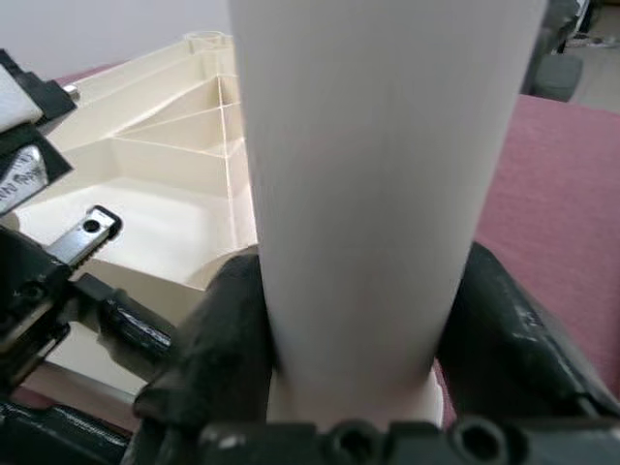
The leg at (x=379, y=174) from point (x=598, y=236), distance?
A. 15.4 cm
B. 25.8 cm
B
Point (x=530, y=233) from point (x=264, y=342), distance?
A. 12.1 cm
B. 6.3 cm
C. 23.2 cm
C
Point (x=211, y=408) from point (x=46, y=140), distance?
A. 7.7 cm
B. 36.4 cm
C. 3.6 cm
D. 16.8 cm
A
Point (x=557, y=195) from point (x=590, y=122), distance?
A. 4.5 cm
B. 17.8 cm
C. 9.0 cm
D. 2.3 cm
B
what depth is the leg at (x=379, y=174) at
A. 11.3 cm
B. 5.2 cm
B
